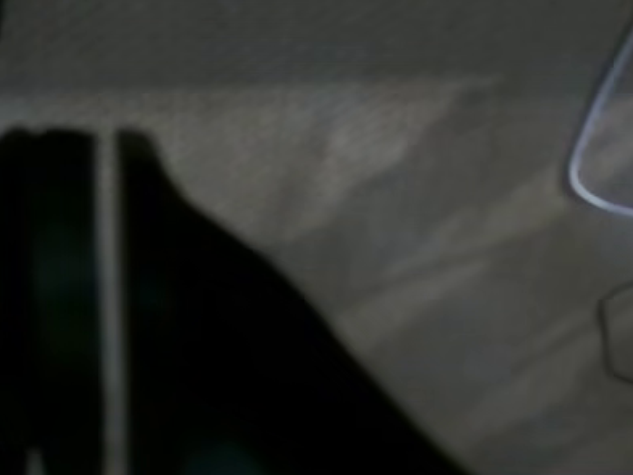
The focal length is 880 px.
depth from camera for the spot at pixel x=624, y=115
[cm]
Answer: 81.4 centimetres
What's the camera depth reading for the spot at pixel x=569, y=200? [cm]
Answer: 87.5 centimetres
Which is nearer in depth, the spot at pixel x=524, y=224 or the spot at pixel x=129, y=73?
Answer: the spot at pixel x=129, y=73
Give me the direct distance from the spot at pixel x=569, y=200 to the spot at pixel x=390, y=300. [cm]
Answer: 18.7 centimetres
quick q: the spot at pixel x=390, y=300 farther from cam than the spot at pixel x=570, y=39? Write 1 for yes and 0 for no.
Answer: 1
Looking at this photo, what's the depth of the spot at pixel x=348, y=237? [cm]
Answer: 85.6 centimetres
